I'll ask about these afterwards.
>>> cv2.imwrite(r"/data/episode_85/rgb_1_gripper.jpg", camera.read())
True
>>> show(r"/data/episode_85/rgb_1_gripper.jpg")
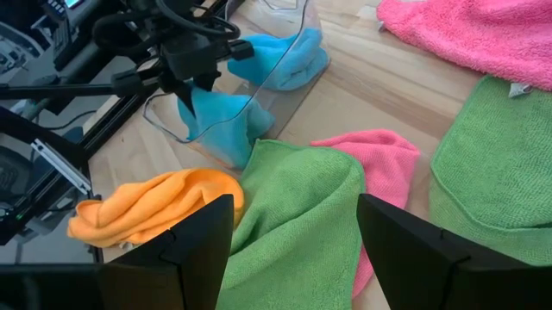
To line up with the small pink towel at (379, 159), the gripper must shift right.
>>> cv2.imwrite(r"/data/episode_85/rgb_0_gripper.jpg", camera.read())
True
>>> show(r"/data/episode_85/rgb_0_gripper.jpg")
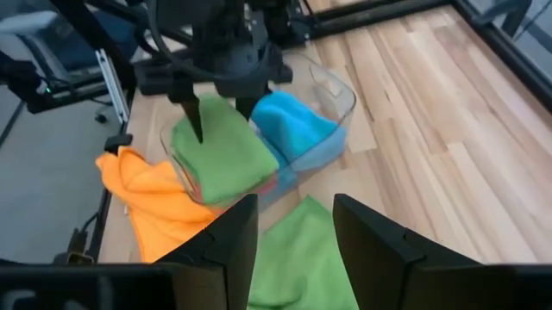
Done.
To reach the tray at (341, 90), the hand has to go right.
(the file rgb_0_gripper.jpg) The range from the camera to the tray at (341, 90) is 20.4 in.
